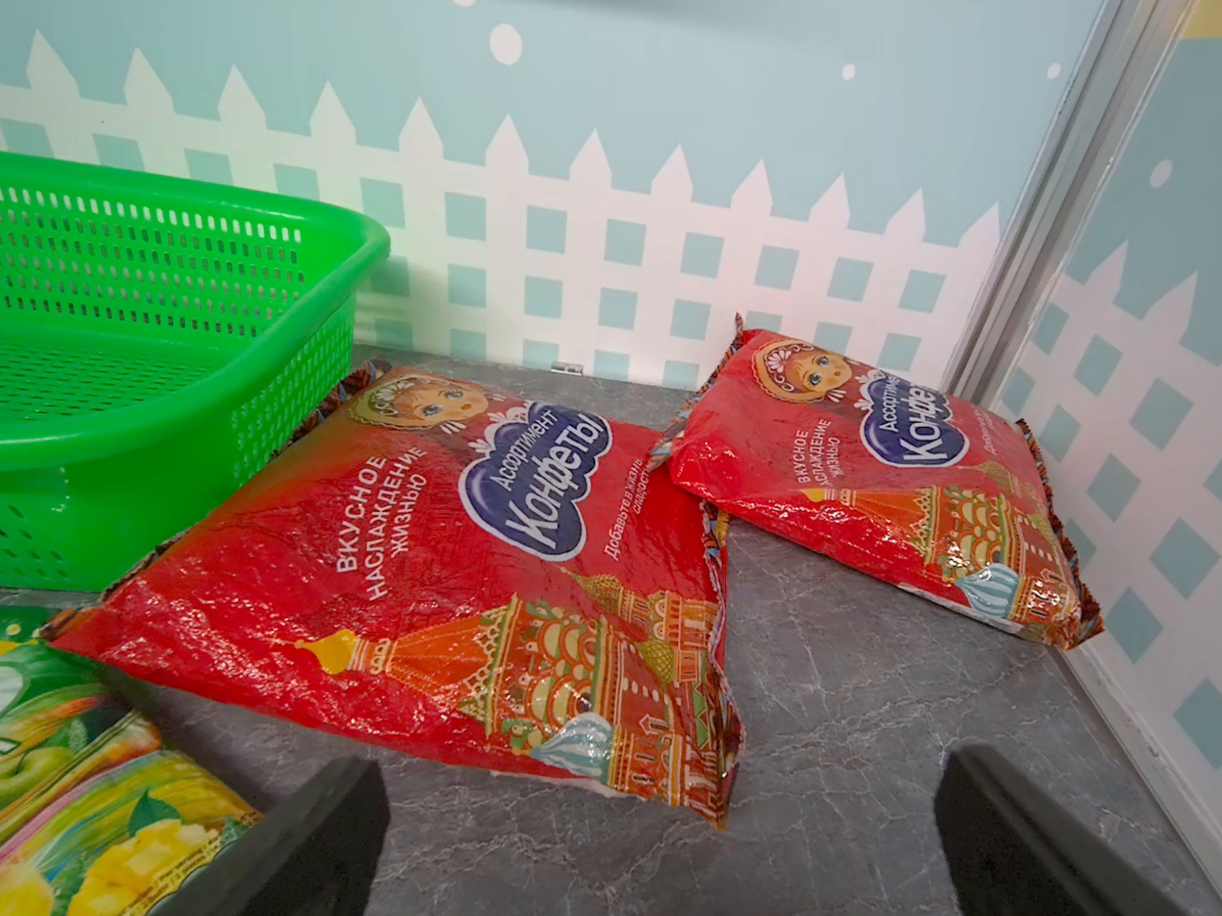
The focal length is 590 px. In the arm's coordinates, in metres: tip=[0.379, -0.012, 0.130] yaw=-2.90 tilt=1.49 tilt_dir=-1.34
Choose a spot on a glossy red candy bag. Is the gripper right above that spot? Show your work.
Glossy red candy bag: pixel (453, 591)
Where the gripper would land: below the picture
Error right in the picture: about -0.071 m
Error up in the picture: about 0.115 m
Picture right, in the arm's axes = (cos(yaw), sin(yaw)) = (cos(-2.90), sin(-2.90)) = (-0.971, -0.239)
Picture up, in the arm's axes = (-sin(yaw), cos(yaw)) = (0.239, -0.971)
Move = error right * picture right + error up * picture up = -0.071 * (-0.971, -0.239) + 0.115 * (0.239, -0.971) = (0.096, -0.095) m
Target = tip + move = (0.379, -0.012) + (0.096, -0.095) = (0.475, -0.107) m
Distance to move = sqrt(0.096^2 + (-0.095)^2) = 0.135 m
Lined up (within 0.02 m)? 0.135 >= 0.02, so no
